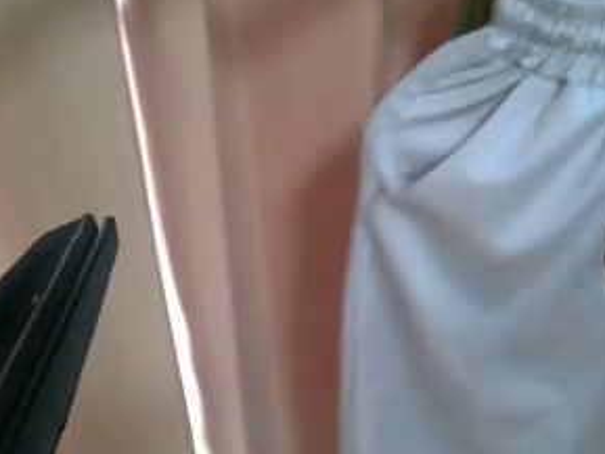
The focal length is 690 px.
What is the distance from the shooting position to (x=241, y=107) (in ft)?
1.746

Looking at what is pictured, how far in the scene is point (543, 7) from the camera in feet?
1.295

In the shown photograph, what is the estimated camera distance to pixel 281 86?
1.716 ft

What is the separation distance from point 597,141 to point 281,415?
447 mm

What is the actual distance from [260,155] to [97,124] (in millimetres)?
172

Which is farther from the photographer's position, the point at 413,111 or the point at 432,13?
the point at 432,13

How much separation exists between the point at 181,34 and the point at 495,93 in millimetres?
190

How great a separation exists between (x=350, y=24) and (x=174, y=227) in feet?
0.620

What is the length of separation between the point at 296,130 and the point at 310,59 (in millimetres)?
60

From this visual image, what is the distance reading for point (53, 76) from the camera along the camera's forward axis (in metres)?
0.394

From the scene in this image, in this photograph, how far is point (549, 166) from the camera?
425mm

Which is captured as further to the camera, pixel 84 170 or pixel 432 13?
pixel 432 13

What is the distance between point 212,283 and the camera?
50.1 cm

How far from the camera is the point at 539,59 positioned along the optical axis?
409 mm

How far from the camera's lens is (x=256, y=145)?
55.4 centimetres

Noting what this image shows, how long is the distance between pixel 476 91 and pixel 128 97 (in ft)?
0.684

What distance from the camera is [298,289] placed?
64.0cm

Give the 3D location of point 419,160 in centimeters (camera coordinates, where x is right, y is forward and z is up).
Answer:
(7.4, 44.0, 4.3)

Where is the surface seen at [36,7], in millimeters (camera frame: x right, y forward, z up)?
(-143, 371, 117)

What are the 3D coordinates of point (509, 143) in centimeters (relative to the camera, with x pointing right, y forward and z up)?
(12.7, 42.5, 5.2)
